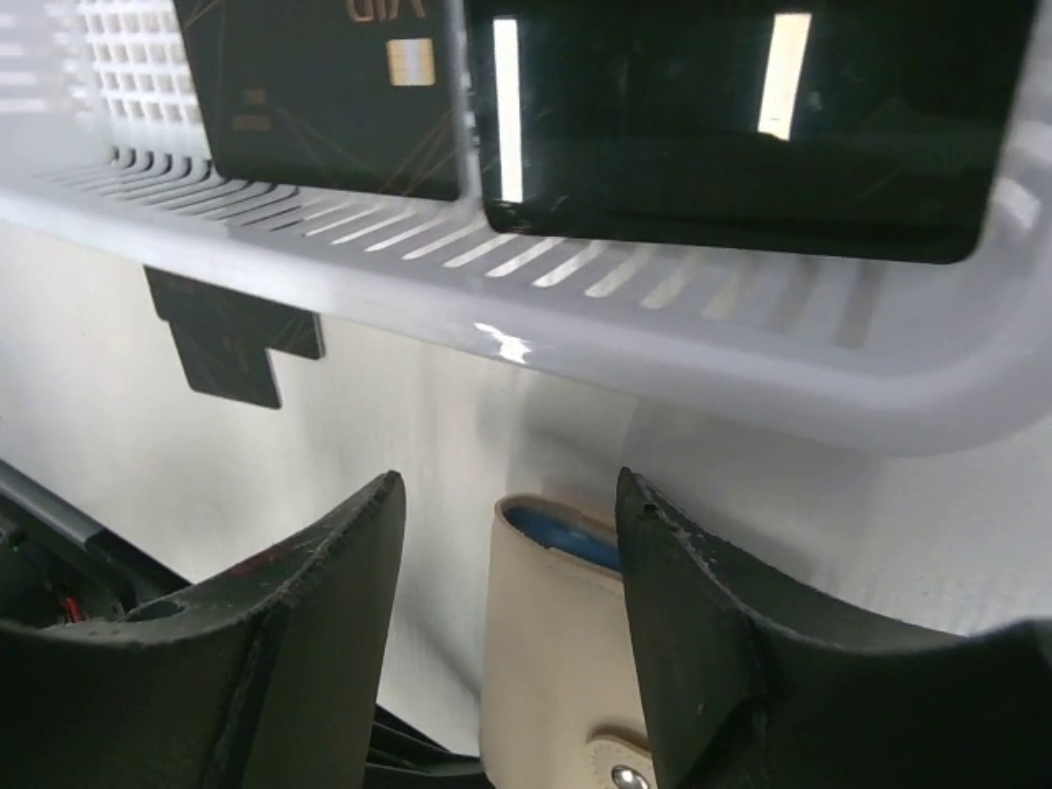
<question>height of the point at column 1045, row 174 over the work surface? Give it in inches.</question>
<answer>Its height is 0.0 in.</answer>
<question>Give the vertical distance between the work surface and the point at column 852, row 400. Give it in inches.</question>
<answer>It's 1.6 in up.</answer>
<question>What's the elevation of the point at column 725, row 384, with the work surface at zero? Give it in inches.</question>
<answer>It's 1.6 in up.</answer>
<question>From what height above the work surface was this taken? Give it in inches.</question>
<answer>It's 4.7 in up.</answer>
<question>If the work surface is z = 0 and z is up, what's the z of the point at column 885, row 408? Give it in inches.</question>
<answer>Its height is 1.6 in.</answer>
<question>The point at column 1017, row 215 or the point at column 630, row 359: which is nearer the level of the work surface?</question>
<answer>It's the point at column 1017, row 215.</answer>
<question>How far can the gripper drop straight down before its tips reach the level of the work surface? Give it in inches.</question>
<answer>The tips are 0.6 in up.</answer>
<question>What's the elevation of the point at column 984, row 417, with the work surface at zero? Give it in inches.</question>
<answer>It's 1.6 in up.</answer>
